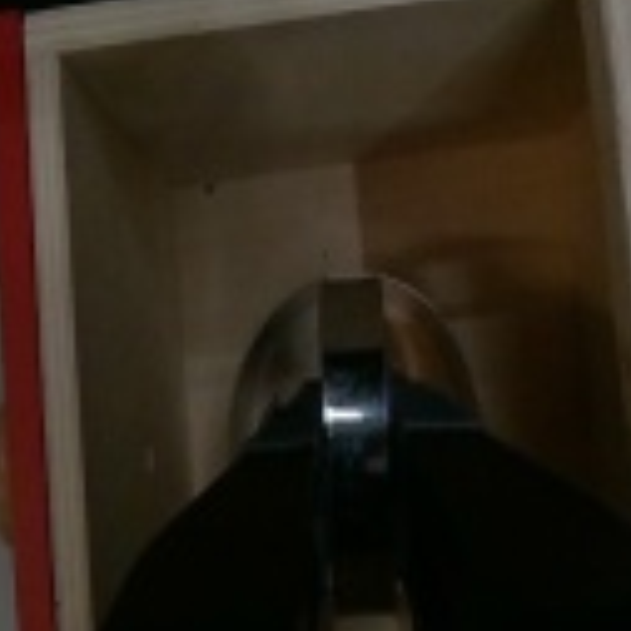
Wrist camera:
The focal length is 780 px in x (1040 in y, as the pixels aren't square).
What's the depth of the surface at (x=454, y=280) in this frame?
0.20 m

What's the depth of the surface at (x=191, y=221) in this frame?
0.21 m

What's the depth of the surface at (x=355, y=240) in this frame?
0.21 m

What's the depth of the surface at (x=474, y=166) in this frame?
0.21 m

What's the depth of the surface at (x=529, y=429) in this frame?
0.20 m

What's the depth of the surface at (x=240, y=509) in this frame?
0.09 m

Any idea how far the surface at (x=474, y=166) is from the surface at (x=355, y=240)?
0.03 m

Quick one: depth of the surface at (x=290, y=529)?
0.09 m

